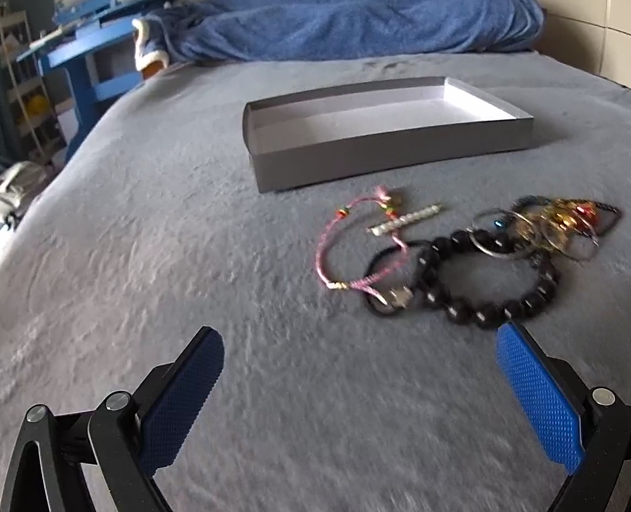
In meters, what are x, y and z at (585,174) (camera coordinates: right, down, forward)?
(0.268, -0.079, 0.253)

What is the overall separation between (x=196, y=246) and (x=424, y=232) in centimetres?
16.3

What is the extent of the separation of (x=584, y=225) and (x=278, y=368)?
23.3cm

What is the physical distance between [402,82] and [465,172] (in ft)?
0.723

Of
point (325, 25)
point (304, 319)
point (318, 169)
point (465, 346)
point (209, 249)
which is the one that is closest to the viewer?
point (465, 346)

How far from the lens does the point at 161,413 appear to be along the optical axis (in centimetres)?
7.3

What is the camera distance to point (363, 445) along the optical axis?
12.1cm

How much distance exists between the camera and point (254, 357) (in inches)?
6.41

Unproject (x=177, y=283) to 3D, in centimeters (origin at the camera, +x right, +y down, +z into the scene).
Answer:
(-9.2, 1.9, 21.2)

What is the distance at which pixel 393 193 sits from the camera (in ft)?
0.857

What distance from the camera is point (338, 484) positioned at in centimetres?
10.9

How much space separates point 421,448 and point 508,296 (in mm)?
101

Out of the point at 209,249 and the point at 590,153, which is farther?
the point at 590,153

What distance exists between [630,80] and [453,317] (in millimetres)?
1617

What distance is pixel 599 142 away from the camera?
12.15 inches

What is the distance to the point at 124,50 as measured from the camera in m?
1.444

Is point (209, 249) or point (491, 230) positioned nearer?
point (491, 230)

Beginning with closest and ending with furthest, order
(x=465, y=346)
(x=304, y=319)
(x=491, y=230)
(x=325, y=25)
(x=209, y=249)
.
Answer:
(x=465, y=346), (x=304, y=319), (x=491, y=230), (x=209, y=249), (x=325, y=25)

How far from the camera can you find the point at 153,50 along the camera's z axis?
2.724 feet

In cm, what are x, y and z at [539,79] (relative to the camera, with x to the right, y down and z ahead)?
(50.5, -40.5, 57.5)

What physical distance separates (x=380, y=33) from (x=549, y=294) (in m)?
1.004

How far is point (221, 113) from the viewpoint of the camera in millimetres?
500

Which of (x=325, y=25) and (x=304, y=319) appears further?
(x=325, y=25)
